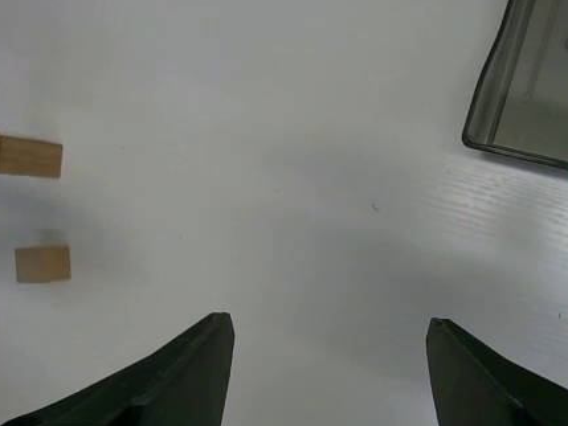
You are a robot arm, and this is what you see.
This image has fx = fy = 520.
(1) If we cropped this photo down to only its right half, would the part of the dark grey translucent box at [562, 84] still be in it?
Solution: yes
(2) Swiping the wood block at [41, 263] away from the gripper: left or right, from the camera's view?
Solution: left
